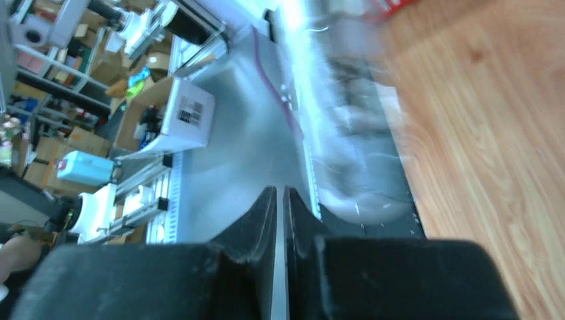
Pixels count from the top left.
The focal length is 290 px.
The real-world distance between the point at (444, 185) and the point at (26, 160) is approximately 410.7 cm.
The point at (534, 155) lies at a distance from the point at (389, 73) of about 19.4 cm.
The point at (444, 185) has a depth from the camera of 30.5 cm.
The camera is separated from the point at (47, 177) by 312.6 cm.
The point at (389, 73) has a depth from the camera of 39.5 cm.
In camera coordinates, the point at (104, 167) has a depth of 310.7 cm.
